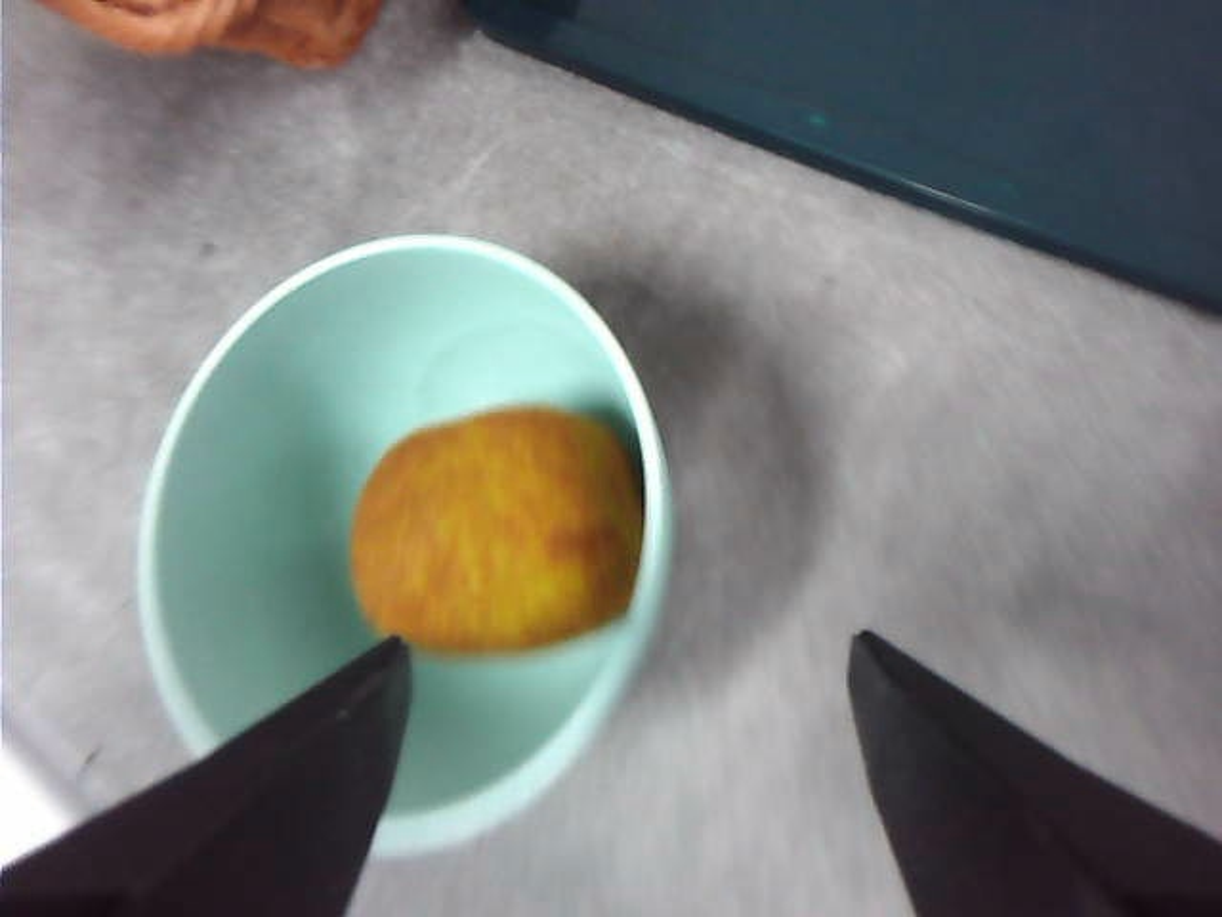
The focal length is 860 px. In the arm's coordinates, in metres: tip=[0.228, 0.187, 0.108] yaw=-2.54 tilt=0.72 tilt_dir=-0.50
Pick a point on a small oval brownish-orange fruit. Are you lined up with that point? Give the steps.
Small oval brownish-orange fruit: at (499, 516)
Going straight down, the gripper lands at: (760, 671)
Error right in the image ≈ -0.042 m
Error up in the image ≈ 0.030 m
Image right, in the arm's axes = (cos(yaw), sin(yaw)) = (cos(-2.54), sin(-2.54)) = (-0.824, -0.566)
Image up, in the arm's axes = (-sin(yaw), cos(yaw)) = (0.566, -0.824)
Move = error right * image right + error up * image up = -0.042 * (-0.824, -0.566) + 0.030 * (0.566, -0.824) = (0.052, -0.001) m
New position = tip + move = (0.228, 0.187) + (0.052, -0.001) = (0.280, 0.186) m
Distance to move = sqrt(0.052^2 + (-0.001)^2) = 0.052 m
Lined up (within 0.02 m)? 0.052 >= 0.02, so no
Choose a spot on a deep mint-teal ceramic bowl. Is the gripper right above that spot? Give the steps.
Deep mint-teal ceramic bowl: at (409, 333)
Going straight down, the gripper lands at: (760, 671)
Error right in the image ≈ -0.076 m
Error up in the image ≈ 0.080 m
Image right, in the arm's axes = (cos(yaw), sin(yaw)) = (cos(-2.54), sin(-2.54)) = (-0.824, -0.566)
Image up, in the arm's axes = (-sin(yaw), cos(yaw)) = (0.566, -0.824)
Move = error right * image right + error up * image up = -0.076 * (-0.824, -0.566) + 0.080 * (0.566, -0.824) = (0.108, -0.023) m
New position = tip + move = (0.228, 0.187) + (0.108, -0.023) = (0.336, 0.164) m
Distance to move = sqrt(0.108^2 + (-0.023)^2) = 0.110 m
Lined up (within 0.02 m)? 0.110 >= 0.02, so no
